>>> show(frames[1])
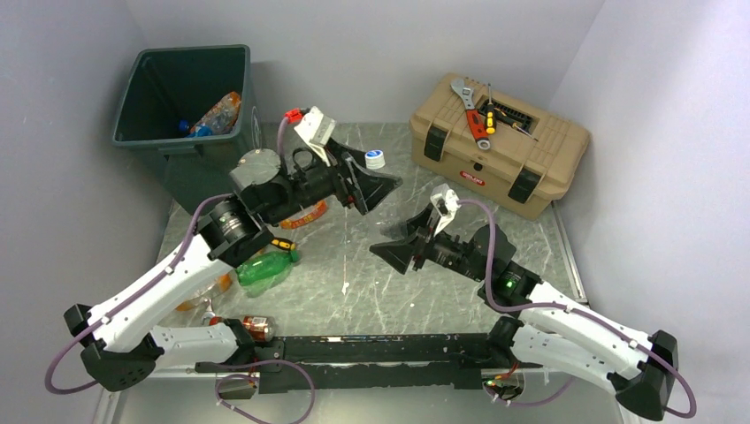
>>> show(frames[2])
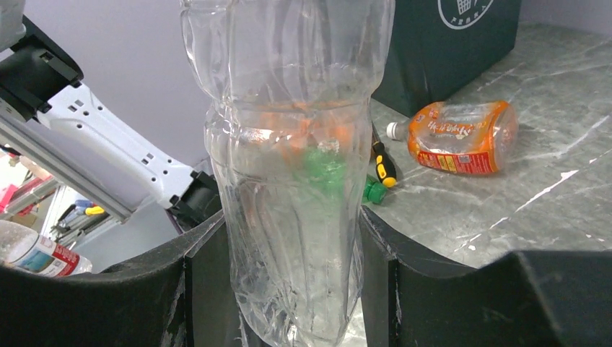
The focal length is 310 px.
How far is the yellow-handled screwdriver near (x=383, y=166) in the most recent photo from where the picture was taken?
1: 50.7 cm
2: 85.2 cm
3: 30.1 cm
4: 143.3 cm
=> 1
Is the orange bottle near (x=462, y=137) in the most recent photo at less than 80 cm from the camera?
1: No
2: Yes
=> 2
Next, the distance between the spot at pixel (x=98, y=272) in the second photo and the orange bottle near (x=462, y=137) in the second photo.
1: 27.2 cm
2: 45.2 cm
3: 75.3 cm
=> 3
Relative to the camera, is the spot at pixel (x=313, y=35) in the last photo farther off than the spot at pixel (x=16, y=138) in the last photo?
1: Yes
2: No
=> 2
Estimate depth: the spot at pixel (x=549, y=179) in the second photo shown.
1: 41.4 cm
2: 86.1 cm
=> 1
